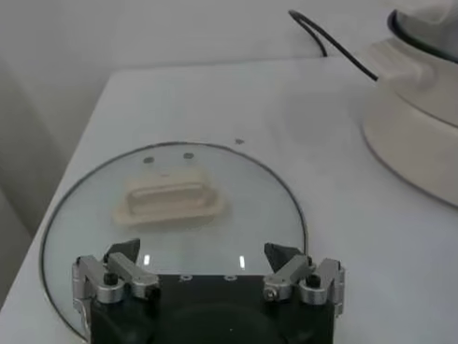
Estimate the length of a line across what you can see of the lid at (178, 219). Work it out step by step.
True size ≈ 28.7 cm
Opposite edges: (40, 266), (284, 184)
Size in the image = √((284 − 40)² + (266 − 184)²) = 257 px
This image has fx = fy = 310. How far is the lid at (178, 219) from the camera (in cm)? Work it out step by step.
Distance = focal length × true size / size in the image = 310 × 28.7 / 257 = 34.6 cm
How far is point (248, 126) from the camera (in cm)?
47.3
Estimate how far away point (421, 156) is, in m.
0.335
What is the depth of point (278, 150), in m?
0.427
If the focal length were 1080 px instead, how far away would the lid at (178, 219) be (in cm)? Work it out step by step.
Distance = focal length × true size / size in the image = 1080 × 28.7 / 257 = 120.6 cm
